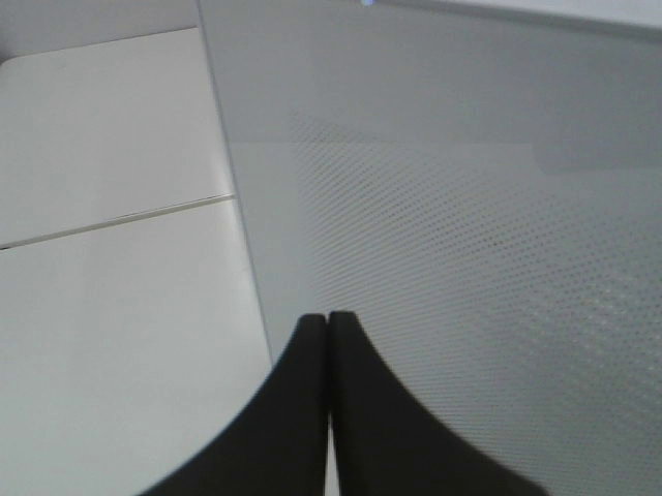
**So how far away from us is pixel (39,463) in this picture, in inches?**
13 inches

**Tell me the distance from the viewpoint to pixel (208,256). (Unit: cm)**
47 centimeters

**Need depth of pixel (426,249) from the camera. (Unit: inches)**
8 inches

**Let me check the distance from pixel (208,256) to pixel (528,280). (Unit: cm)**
35 centimeters

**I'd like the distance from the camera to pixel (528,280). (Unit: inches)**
7 inches

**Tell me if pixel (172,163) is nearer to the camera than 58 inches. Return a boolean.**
true

